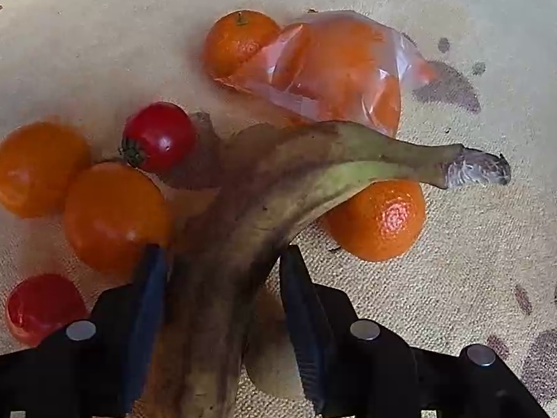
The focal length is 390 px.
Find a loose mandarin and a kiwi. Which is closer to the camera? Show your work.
Loose mandarin: at (238, 40), depth ≈ 17.0 cm
Kiwi: at (270, 373), depth ≈ 10.8 cm
Compare the depths: 10.8 < 17.0
Closer: kiwi
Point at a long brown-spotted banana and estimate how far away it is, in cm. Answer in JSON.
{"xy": [244, 246], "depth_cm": 11.4}
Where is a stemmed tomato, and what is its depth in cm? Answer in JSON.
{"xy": [161, 136], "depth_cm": 15.3}
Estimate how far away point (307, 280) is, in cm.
9.9
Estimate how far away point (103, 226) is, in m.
0.125
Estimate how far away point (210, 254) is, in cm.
11.5
